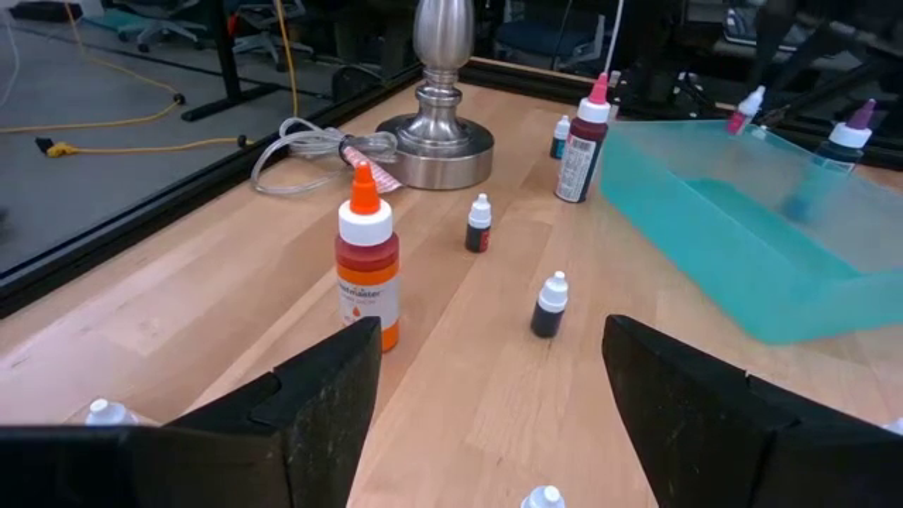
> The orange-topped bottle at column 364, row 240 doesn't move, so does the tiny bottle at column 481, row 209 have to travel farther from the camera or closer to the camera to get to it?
closer
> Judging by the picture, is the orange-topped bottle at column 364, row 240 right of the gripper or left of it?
left
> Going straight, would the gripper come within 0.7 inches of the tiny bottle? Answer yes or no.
no
